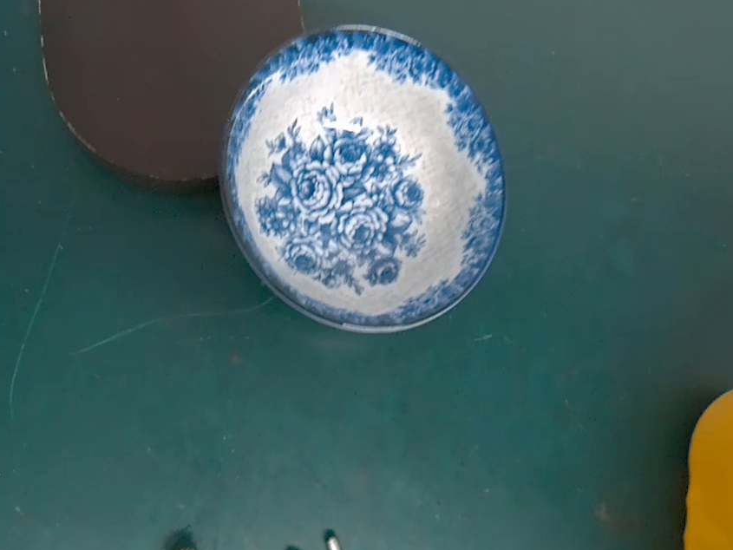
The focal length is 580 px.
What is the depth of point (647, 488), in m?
0.274
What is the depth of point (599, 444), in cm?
27.5
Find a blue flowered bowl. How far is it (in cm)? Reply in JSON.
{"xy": [360, 187], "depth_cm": 27.3}
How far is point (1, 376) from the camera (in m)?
0.242
